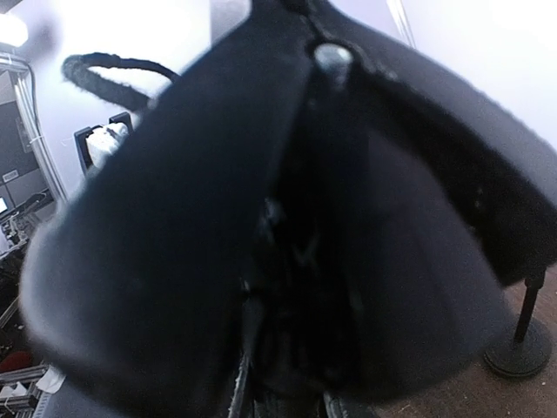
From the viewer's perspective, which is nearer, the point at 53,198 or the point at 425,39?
the point at 53,198

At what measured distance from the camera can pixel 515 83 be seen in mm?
443

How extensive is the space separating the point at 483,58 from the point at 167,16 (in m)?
0.730

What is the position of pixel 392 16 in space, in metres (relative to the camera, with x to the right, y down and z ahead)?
(0.313, -0.538, 0.679)

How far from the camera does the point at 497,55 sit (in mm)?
457

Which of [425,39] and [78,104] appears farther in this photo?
[425,39]

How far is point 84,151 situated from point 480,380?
63.7cm

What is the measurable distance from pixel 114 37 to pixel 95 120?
0.207 metres

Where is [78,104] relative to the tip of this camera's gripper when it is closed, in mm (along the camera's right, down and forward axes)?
(-497, -301, 477)

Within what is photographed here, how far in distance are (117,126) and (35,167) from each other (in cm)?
52.7

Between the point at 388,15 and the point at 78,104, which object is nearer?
the point at 78,104

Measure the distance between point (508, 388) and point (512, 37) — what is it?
0.616 m

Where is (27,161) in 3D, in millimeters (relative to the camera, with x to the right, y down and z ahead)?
(-730, -129, 617)

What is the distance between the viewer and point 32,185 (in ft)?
2.115

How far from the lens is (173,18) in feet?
1.841

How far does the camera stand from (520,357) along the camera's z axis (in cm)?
26.6

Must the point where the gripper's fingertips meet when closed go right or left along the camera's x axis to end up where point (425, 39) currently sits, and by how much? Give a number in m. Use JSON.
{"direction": "right", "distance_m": 0.384}

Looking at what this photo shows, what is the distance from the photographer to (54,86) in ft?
1.755

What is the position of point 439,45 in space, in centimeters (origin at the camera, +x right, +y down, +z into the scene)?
(40.4, -41.6, 61.1)

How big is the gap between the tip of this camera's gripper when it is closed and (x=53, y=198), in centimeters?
78.9

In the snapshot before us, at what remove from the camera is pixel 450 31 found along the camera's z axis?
55.2 centimetres

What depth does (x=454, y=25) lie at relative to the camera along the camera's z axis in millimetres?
528

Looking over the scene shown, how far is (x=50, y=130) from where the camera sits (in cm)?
56.6

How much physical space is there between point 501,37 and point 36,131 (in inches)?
42.91
